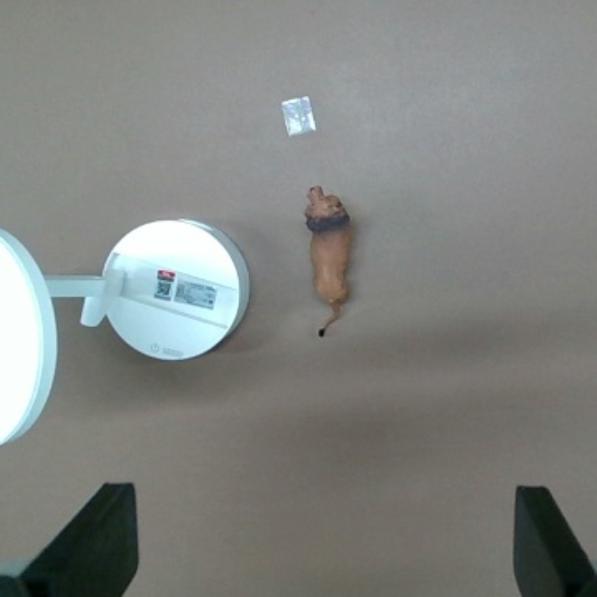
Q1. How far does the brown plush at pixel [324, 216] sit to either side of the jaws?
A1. 2.3 cm to the left

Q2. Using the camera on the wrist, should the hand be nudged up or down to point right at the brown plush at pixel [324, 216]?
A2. up

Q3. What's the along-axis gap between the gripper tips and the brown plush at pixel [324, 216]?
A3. 32.6 cm

